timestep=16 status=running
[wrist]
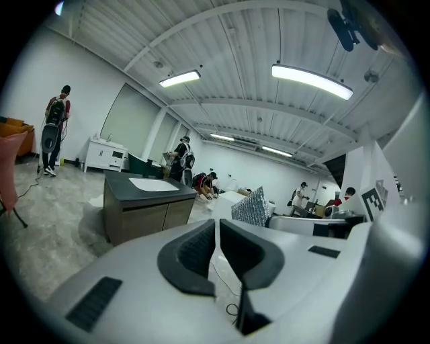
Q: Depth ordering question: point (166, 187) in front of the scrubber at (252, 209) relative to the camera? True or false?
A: false
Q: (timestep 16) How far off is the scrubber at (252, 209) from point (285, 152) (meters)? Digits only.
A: 4.01
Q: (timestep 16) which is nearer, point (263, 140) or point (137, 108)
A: point (137, 108)
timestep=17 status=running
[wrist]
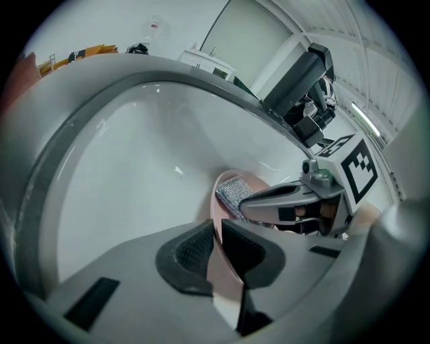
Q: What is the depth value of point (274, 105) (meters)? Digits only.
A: 0.15
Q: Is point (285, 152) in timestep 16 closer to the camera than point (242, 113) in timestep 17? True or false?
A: false
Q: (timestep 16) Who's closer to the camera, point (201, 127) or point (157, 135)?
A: point (157, 135)
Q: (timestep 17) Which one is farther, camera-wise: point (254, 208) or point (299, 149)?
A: point (299, 149)
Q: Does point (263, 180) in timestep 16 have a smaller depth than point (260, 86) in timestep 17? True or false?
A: false
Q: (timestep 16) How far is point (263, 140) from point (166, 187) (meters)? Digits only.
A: 3.53
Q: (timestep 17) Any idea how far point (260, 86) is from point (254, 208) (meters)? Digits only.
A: 3.10
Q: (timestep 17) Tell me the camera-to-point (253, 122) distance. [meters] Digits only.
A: 0.15
